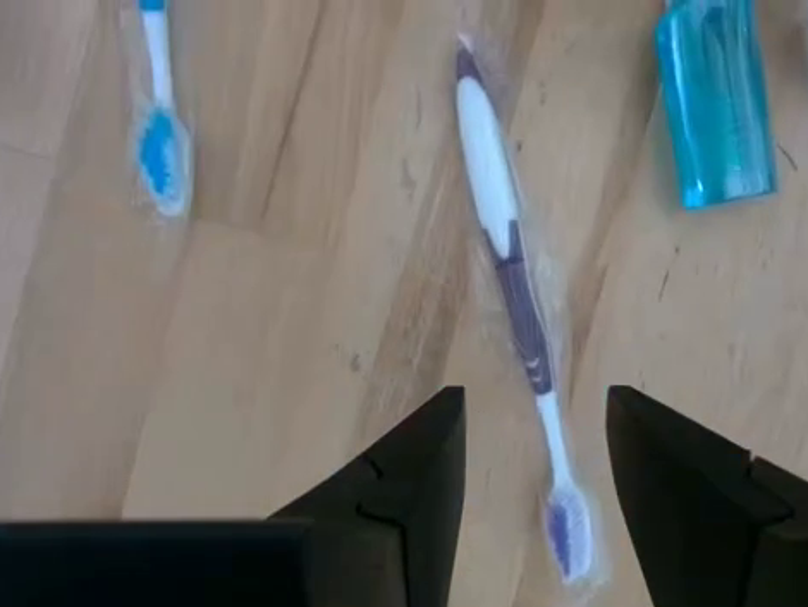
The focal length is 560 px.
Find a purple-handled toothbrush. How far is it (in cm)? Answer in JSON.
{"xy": [492, 183], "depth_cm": 18.8}
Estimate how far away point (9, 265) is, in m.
0.178
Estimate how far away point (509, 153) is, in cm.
19.4
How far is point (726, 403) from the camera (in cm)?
20.8
